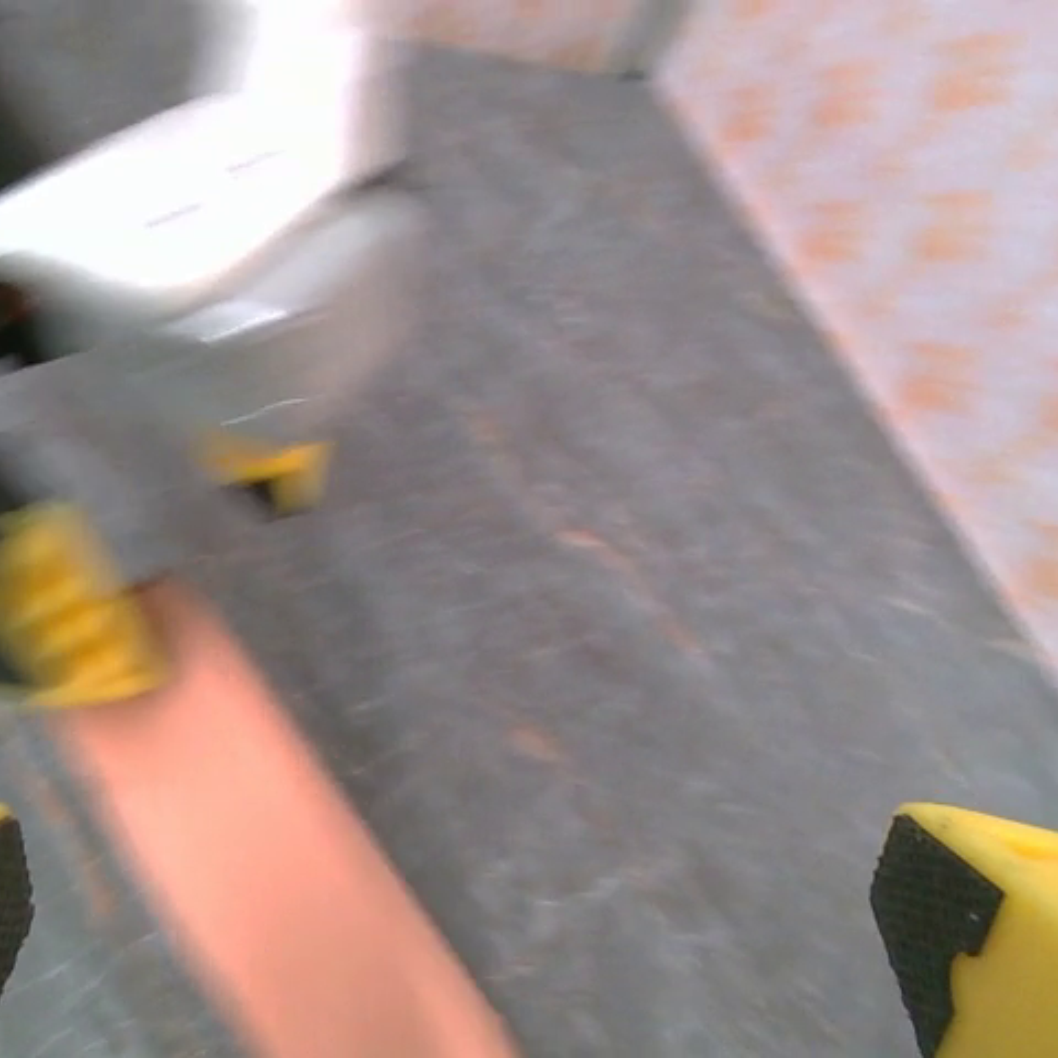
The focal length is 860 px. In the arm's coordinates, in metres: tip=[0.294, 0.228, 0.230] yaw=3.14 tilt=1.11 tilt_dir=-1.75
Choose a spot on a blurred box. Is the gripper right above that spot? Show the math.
Blurred box: pixel (265, 860)
Spot straight below the gripper: (256, 998)
Offset right in the picture ≈ -0.003 m
Offset up in the picture ≈ 0.028 m
Picture right, in the arm's axes = (cos(yaw), sin(yaw)) = (cos(3.14), sin(3.14)) = (-1.000, 0.002)
Picture up, in the arm's axes = (-sin(yaw), cos(yaw)) = (-0.002, -1.000)
Move = offset right * picture right + offset up * picture up = -0.003 * (-1.000, 0.002) + 0.028 * (-0.002, -1.000) = (0.003, -0.028) m
New position = tip + move = (0.294, 0.228) + (0.003, -0.028) = (0.297, 0.200) m
Distance to move = sqrt(0.003^2 + (-0.028)^2) = 0.028 m
Lined up (within 0.02 m)? 0.028 >= 0.02, so no
